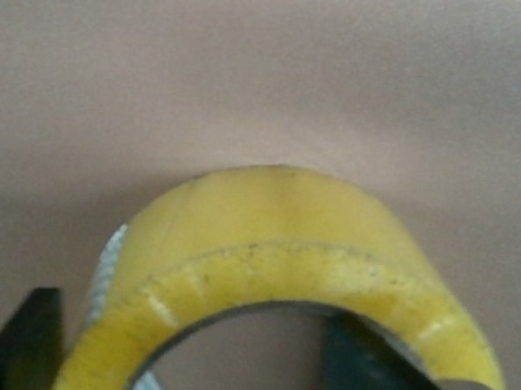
the tape @ x=272, y=264 z distance from camera (metres): 0.122
the tape @ x=272, y=264 horizontal side vs hand: right
the tape @ x=272, y=264 vertical alignment error from the gripper's centerline, hand camera (metres; positive means up): +0.034
